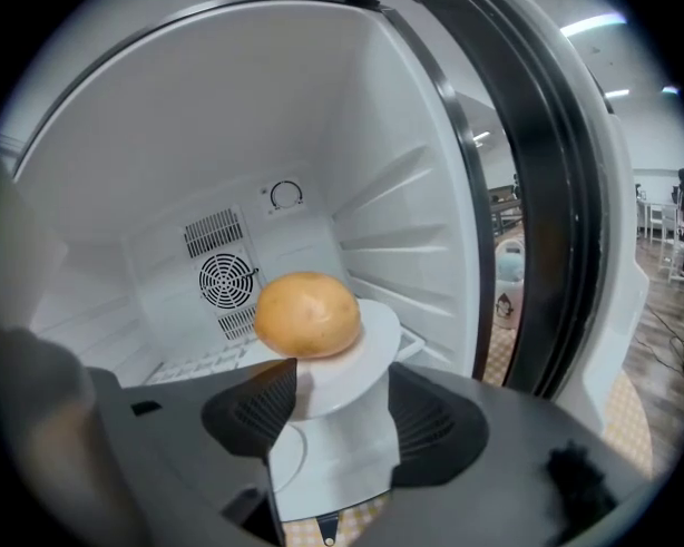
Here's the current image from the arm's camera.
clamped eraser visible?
no
Given the round golden bun and the surface at (270, 197), return the one closer to the camera.
round golden bun
how much behind the surface at (351, 145) is the surface at (336, 175)
[cm]
5
Seen from the camera, which is farther off, the surface at (379, 183) or the surface at (320, 412)?
surface at (379, 183)
